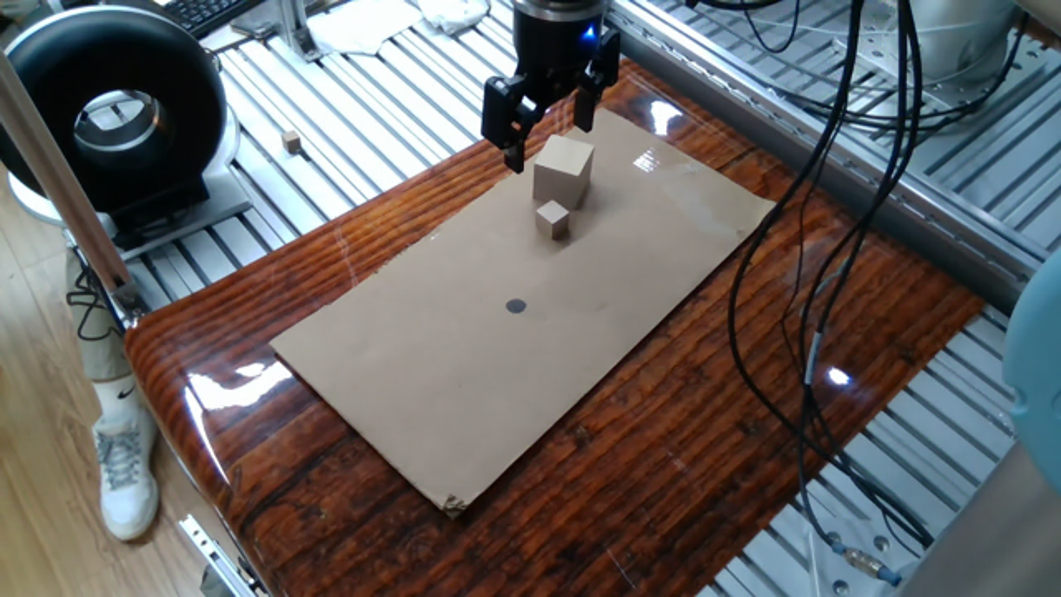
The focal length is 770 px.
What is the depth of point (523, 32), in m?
0.623
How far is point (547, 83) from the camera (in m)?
0.661
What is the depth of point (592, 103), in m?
0.732
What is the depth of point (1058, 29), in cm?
36.0
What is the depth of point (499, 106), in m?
0.646
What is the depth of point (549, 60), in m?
0.628
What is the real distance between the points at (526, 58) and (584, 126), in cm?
13.7
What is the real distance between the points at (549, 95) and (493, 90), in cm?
5.4
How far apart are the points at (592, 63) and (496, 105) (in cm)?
12.8
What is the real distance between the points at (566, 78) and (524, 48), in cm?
6.0
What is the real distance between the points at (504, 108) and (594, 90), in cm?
11.4
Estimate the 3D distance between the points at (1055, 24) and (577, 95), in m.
0.437
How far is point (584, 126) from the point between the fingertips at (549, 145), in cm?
4.2
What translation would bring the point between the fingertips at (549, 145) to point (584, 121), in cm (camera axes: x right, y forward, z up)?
3.4, 0.9, 2.5
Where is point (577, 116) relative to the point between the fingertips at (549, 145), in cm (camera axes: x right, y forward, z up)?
2.8, 1.3, 3.0
